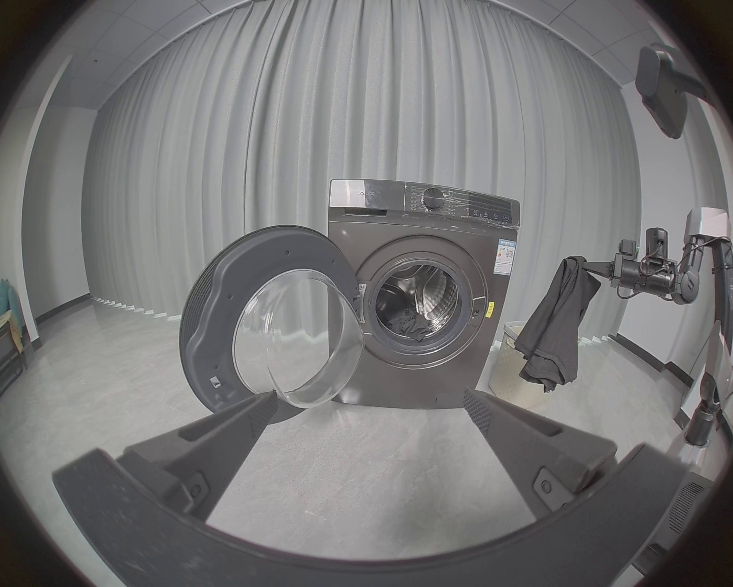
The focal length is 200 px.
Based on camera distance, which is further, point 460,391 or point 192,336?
point 460,391

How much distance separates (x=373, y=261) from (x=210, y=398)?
0.515 m

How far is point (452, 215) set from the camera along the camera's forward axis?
20.08 inches

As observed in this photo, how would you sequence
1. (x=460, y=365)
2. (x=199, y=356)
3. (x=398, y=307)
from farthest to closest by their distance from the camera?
(x=398, y=307), (x=460, y=365), (x=199, y=356)

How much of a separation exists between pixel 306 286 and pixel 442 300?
608mm

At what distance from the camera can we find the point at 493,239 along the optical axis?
1.725 ft

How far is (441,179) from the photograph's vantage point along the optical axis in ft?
3.162

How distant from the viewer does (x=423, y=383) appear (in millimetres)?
693

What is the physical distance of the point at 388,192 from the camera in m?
0.515

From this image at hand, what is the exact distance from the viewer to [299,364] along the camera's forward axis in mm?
451

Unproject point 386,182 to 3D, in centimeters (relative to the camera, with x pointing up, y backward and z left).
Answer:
(30.9, -51.1, -5.8)

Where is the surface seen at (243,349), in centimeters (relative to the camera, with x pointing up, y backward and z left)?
(-9.8, -30.1, 21.1)

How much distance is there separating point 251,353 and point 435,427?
72.8 cm

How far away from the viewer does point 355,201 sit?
1.717 feet

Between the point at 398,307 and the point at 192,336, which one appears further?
the point at 398,307

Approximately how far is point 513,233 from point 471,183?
2.166 feet

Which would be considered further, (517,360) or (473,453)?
(517,360)

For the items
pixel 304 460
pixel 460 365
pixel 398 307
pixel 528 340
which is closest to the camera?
pixel 528 340

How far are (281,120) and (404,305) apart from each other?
4.065ft

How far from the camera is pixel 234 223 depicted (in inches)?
40.31

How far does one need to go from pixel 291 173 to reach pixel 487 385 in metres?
1.559

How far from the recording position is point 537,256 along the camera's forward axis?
1.073 metres

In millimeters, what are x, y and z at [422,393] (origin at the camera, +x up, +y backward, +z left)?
(-395, -708, -218)
